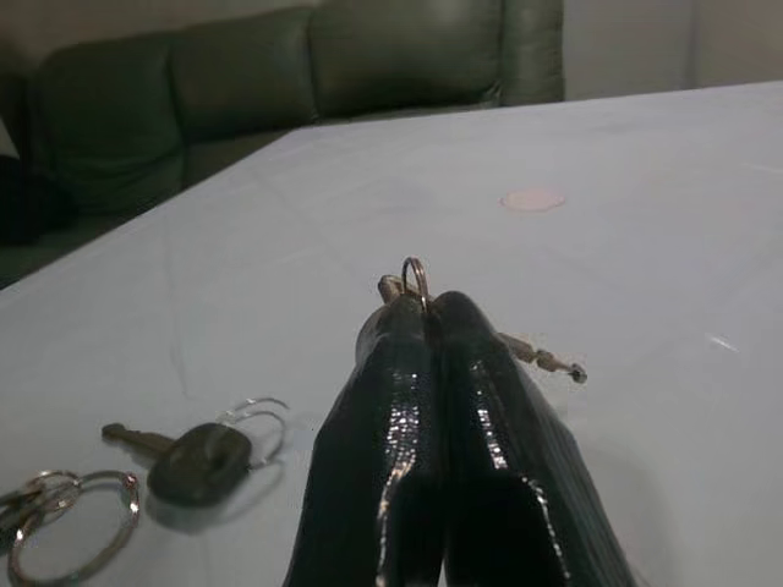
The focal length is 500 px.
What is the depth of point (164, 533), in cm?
16.2
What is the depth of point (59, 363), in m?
0.266
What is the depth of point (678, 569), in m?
0.128
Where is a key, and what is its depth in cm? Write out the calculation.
Location: (202, 465)
Endpoints: (177, 440), (178, 506)
Apparent size = sqrt((178 - 177)^2 + (506 - 440)^2) = 66 px
Physical size: about 2.4 cm
Distance from the camera = focal length * physical size / apparent size = 500 * 2.4 / 66 = 18.2 cm
